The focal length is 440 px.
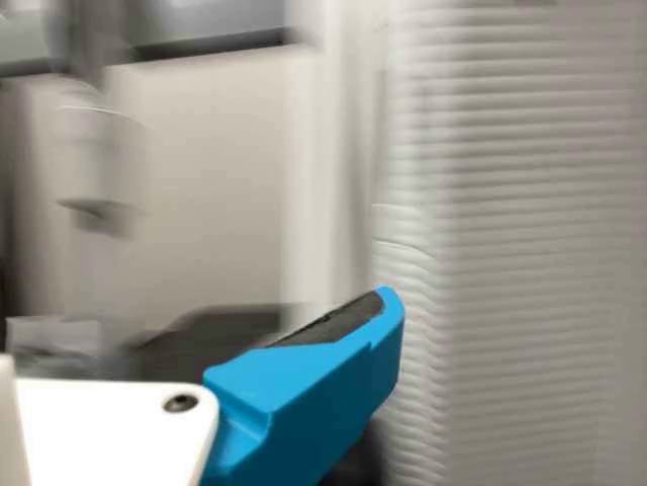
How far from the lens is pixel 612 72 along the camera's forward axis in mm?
192

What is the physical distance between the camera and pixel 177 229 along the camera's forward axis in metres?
0.603

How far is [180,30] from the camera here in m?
0.289

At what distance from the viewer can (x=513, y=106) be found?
19.7cm

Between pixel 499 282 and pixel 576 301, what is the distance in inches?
1.53

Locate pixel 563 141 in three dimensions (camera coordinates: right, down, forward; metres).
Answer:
(0.107, -0.046, 0.199)

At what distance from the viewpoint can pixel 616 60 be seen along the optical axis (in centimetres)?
19.1

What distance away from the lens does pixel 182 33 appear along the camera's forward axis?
0.289 m

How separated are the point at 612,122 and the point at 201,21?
0.792 feet

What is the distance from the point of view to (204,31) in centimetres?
28.8

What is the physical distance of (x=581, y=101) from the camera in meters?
0.196

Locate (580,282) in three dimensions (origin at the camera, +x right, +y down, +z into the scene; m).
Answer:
(0.123, 0.019, 0.212)

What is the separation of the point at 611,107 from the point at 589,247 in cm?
6.3

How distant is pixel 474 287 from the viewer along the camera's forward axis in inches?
8.33

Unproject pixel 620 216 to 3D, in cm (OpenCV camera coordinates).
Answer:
(13.5, -1.3, 20.3)

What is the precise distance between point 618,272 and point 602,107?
0.076 metres

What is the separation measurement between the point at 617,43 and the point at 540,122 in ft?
0.139

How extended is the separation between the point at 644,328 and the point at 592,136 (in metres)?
0.097
